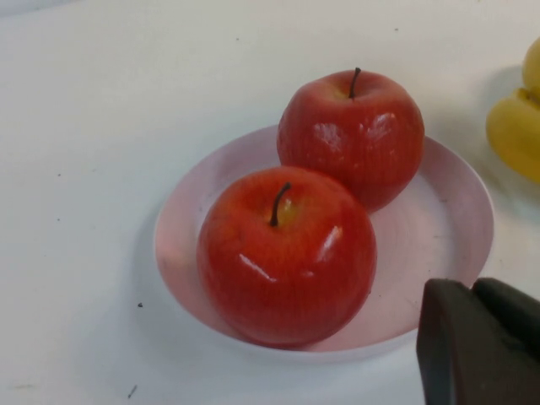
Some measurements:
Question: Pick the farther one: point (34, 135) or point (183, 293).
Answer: point (34, 135)

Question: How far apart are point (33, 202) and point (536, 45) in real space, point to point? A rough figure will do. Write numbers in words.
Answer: thirty-seven centimetres

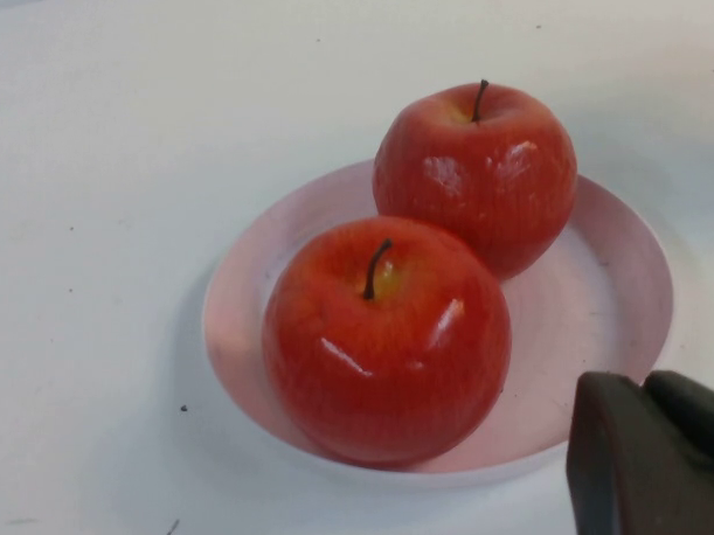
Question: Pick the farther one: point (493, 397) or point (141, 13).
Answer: point (141, 13)

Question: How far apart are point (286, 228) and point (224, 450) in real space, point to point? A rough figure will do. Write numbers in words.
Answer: twelve centimetres

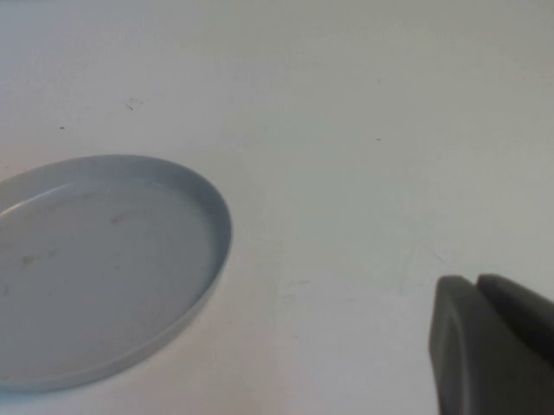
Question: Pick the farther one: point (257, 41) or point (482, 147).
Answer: point (257, 41)

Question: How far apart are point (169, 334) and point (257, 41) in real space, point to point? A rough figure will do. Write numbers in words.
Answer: thirty-seven centimetres

